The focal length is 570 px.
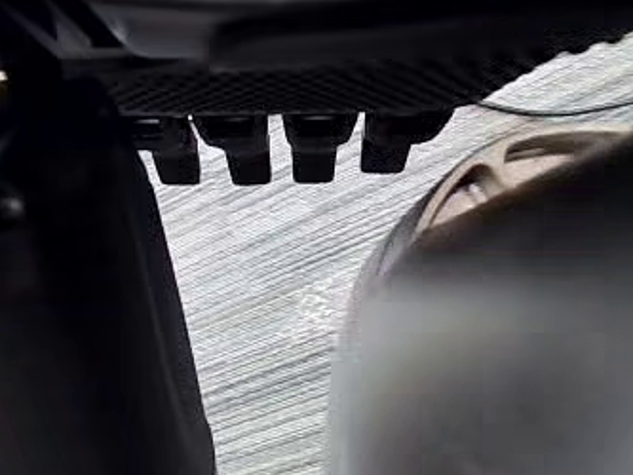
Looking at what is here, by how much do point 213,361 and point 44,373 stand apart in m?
0.599

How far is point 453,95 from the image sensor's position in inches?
2.88

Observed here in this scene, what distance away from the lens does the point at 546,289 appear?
0.072m

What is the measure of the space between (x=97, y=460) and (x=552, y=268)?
57 millimetres

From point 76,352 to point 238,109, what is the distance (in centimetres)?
3.5

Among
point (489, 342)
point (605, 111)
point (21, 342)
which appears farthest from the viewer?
point (605, 111)

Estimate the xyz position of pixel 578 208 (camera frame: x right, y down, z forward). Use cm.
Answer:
(3.3, -0.4, 7.7)

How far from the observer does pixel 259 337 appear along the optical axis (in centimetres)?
61.0

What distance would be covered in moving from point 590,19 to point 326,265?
1.820 feet

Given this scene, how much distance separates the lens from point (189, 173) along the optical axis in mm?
103

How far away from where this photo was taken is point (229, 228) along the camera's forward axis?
2.125 feet

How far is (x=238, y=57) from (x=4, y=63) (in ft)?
0.060

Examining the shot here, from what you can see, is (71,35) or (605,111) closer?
(71,35)

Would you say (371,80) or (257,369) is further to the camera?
(257,369)

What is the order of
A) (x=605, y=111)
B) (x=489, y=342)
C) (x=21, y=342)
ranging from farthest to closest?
(x=605, y=111), (x=489, y=342), (x=21, y=342)

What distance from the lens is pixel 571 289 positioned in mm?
70

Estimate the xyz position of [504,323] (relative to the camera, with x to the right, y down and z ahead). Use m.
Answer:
(0.023, 0.011, 0.073)

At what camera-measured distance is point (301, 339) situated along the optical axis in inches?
23.50

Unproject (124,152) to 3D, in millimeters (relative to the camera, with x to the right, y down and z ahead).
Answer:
(-18, -8, 52)

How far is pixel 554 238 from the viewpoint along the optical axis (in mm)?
76

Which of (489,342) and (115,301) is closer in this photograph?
(115,301)

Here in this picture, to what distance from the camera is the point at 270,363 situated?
60.0 centimetres
